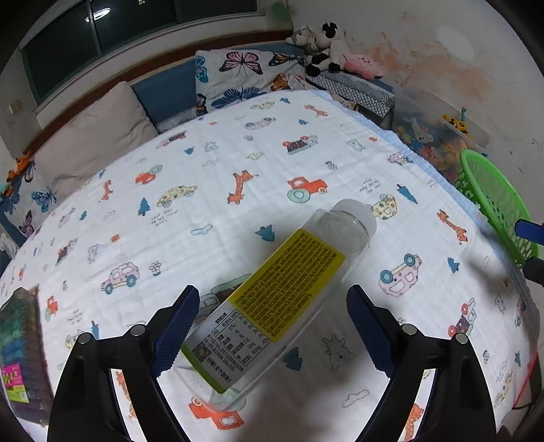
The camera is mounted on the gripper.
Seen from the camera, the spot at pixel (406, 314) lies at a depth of 0.136m.
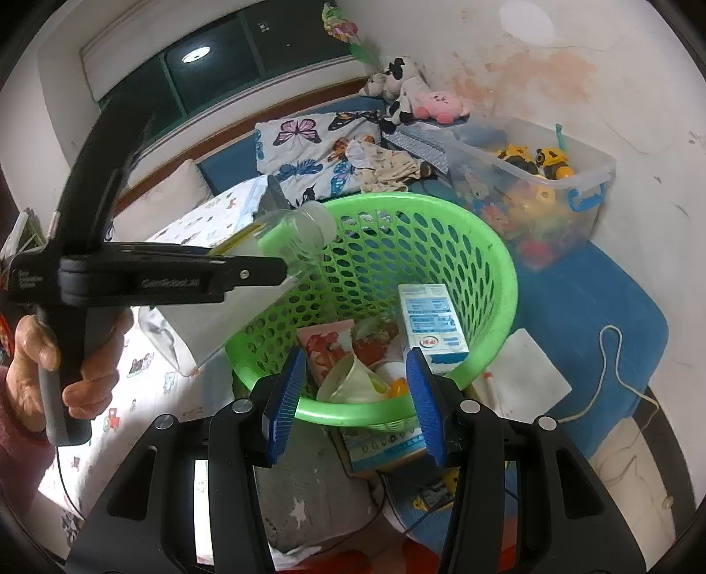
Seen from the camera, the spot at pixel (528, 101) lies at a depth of 0.546m.
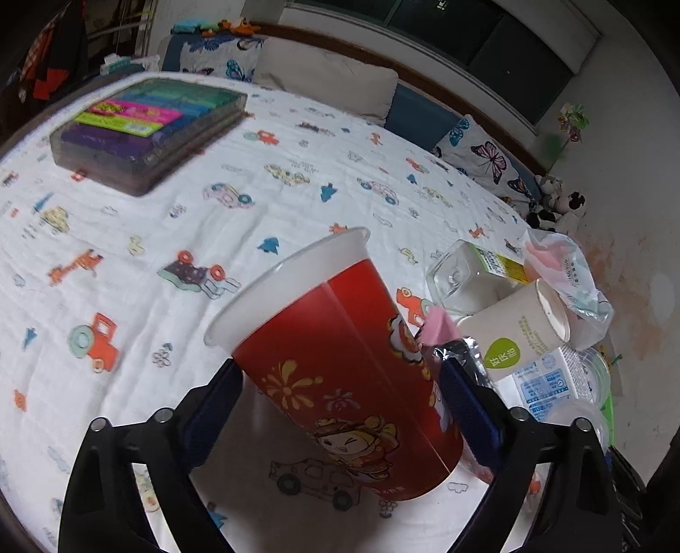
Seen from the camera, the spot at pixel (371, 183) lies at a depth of 0.290m.
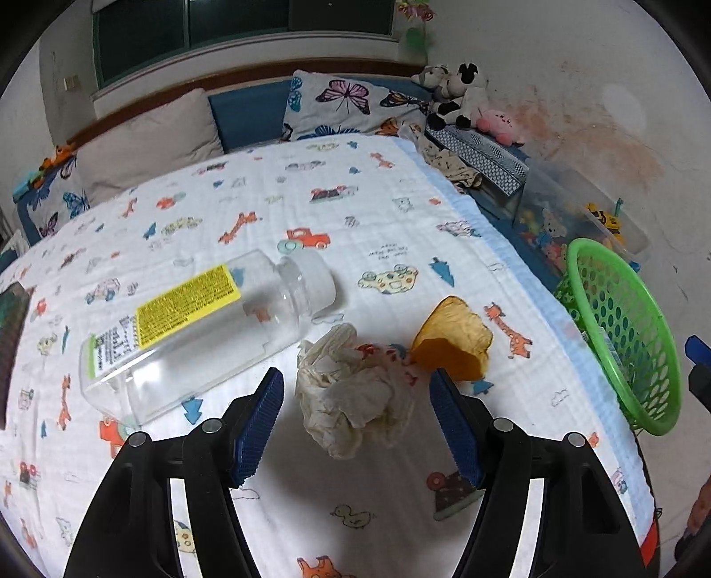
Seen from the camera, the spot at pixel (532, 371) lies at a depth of 0.163m.
